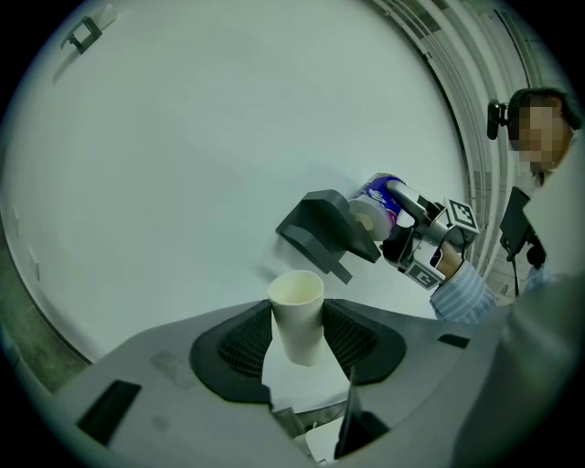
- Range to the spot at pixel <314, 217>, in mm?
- 270 millimeters.
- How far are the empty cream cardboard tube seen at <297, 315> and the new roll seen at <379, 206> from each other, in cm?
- 19.2 centimeters.
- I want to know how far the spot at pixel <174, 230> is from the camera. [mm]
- 185 millimeters.
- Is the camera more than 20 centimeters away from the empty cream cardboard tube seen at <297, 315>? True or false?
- False.
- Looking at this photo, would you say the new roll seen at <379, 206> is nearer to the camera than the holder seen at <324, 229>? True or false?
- True.
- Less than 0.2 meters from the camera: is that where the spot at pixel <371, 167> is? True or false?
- False.
